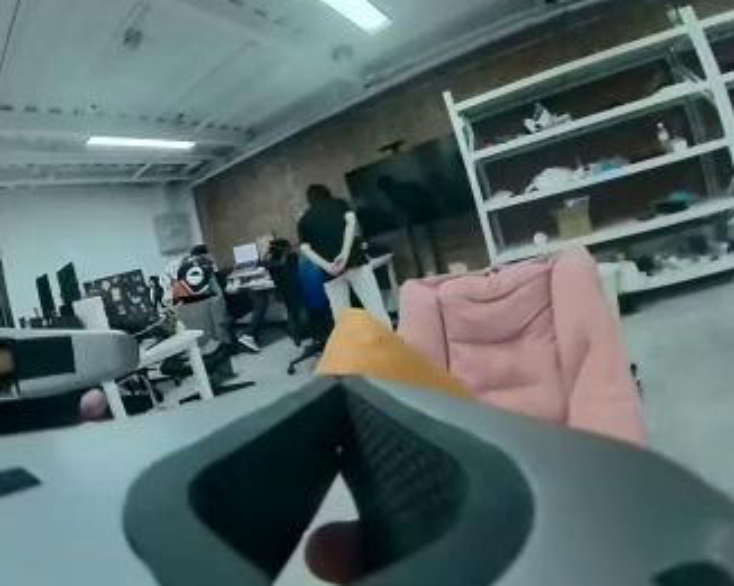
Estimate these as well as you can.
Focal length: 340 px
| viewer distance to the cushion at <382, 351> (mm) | 782 |
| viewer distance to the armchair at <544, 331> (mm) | 1002 |
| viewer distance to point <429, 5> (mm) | 2313 |
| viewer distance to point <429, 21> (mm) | 2582 |
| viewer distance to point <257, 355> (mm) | 3729 |
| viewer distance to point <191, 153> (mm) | 4293 |
